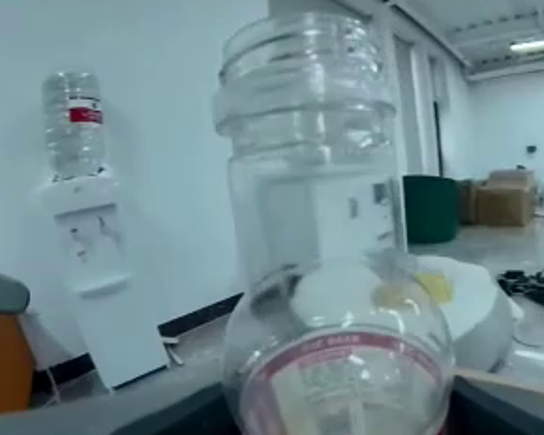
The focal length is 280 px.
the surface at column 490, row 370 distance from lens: 69cm.
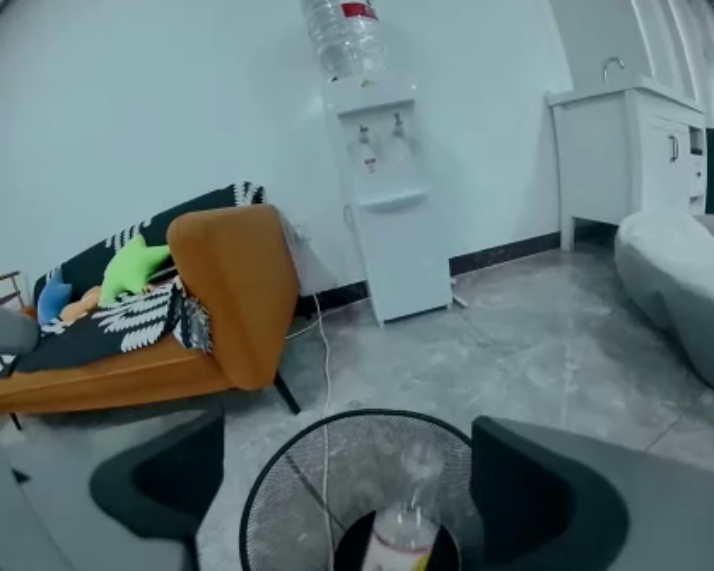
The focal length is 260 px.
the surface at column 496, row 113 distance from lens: 95cm.
